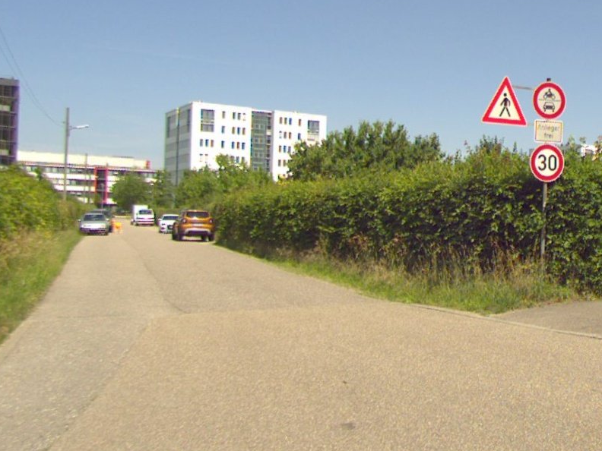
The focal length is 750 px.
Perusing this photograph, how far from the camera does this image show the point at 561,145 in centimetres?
1164

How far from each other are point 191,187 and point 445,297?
4339 cm

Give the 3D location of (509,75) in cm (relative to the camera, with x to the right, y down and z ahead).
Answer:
(328, -229, 1151)

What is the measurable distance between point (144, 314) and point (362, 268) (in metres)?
6.46

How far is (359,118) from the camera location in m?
29.0

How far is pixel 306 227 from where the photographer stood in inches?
855

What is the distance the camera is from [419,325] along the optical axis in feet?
30.0

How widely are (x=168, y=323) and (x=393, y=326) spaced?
289cm

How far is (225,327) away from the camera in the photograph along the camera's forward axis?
9455 mm

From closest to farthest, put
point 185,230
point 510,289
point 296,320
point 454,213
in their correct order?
point 296,320
point 510,289
point 454,213
point 185,230

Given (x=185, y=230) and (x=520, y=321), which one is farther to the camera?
(x=185, y=230)

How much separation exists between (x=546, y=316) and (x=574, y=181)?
111 inches

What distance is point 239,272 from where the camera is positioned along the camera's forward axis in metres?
19.2

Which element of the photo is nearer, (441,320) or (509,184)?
(441,320)

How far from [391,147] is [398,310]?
17815mm

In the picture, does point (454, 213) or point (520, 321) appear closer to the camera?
point (520, 321)

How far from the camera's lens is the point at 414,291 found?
1317 centimetres

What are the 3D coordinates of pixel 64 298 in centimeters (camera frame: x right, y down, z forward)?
(-393, 119, 1398)

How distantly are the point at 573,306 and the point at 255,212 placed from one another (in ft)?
62.0

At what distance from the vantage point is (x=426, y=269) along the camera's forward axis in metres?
13.6

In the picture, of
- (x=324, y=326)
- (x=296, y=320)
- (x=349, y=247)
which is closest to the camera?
(x=324, y=326)

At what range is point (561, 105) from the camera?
458 inches

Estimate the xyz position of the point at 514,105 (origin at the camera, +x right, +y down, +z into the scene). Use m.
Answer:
(3.35, -1.84, 11.55)
